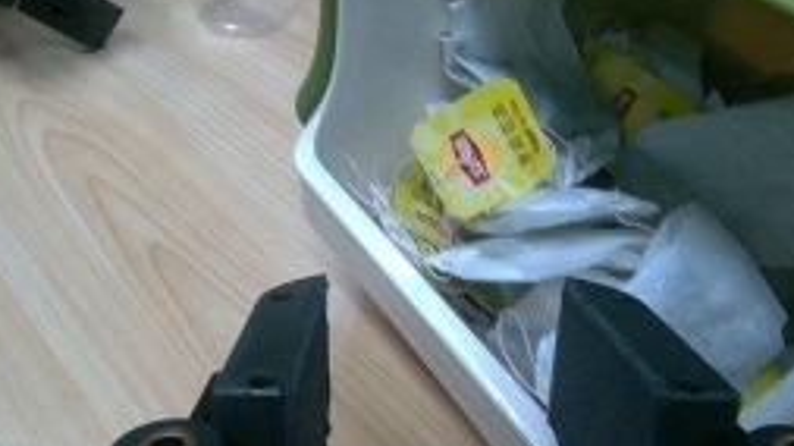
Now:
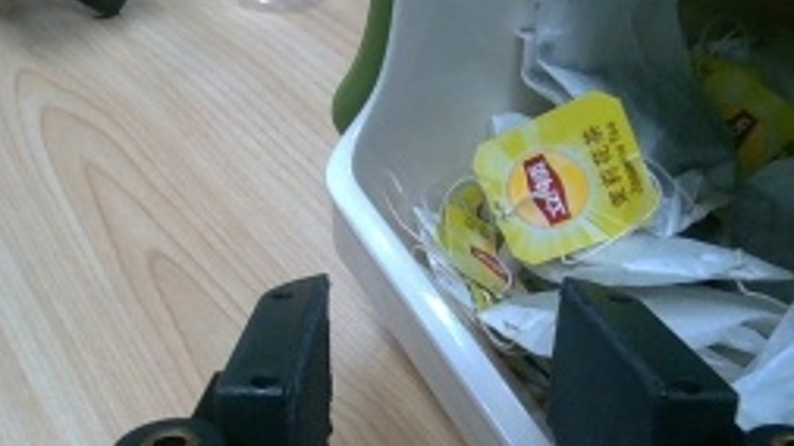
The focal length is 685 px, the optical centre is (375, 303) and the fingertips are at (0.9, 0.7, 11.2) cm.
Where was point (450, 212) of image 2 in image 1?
[399, 186]
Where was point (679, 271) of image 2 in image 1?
[568, 208]
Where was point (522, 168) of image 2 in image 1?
[449, 141]
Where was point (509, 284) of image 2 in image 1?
[450, 239]
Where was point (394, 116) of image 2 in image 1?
[346, 108]
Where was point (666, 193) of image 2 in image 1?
[562, 153]
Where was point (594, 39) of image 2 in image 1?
[498, 37]
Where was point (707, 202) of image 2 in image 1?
[598, 160]
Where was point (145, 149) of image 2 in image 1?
[138, 160]
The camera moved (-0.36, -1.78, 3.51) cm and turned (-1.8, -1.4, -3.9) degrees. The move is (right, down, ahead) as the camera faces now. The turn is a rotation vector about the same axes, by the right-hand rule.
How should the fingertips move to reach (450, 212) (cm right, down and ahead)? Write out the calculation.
Match in image 1: (399, 186)
Lens distortion: small
Without the rotation = (399, 186) rotated by (1.8, 1.4, 3.9) degrees = (425, 166)
Disparity in y = 166 − 212 = -46 px
Pixels from centre = 166 − 303 = -137 px
Depth = (focal length × move down − pixels from centre × move ahead) / disparity = (685 × (-1.78) − (-137) × 3.51) / (-46) = (-1219.3 − (-480.87)) / (-46) = -738.43 / (-46) = 16.1 cm
Right of the camera = (x − centre x) × depth / focal length = (450 − 375) × 16.1 / 685 = 1.8 cm
Down from the camera = (y − centre y) × depth / focal length = (212 − 303) × 16.1 / 685 = -2.1 cm
Offset = (right, down, depth) − fingertips = (1.8, -2.1, 16.1) − (0.9, 0.7, 11.2) = (0.9, -2.8, 4.9) cm
Would the fingertips close on that exact spot? no
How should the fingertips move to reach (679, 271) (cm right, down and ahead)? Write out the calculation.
Match in image 1: (568, 208)
Lens distortion: small
Without the rotation = (568, 208) rotated by (1.8, 1.4, 3.9) degrees = (594, 199)
Disparity in x = 594 − 679 = -85 px
Pixels from centre = 594 − 375 = 219 px
Depth = (focal length × move right − pixels from centre × move ahead) / disparity = (685 × (-0.36) − 219 × 3.51) / (-85) = (-246.6 − 768.69) / (-85) = -1015.29 / (-85) = 11.9 cm
Right of the camera = (x − centre x) × depth / focal length = (679 − 375) × 11.9 / 685 = 5.3 cm
Down from the camera = (y − centre y) × depth / focal length = (271 − 303) × 11.9 / 685 = -0.6 cm
Offset = (right, down, depth) − fingertips = (5.3, -0.6, 11.9) − (0.9, 0.7, 11.2) = (4.4, -1.3, 0.7) cm
Would the fingertips close on that exact spot? maybe
